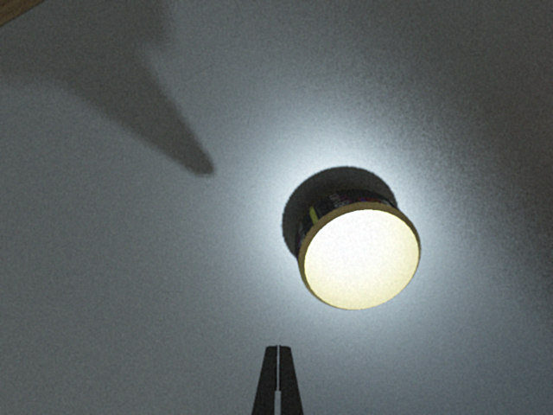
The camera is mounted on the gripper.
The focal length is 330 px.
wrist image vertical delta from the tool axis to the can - Up: 12 mm.
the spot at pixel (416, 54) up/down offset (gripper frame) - Up: 133 mm.
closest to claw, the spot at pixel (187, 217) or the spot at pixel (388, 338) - The spot at pixel (187, 217).
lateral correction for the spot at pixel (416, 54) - Right: 86 mm.
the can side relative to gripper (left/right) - Right.
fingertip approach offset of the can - 76 mm.
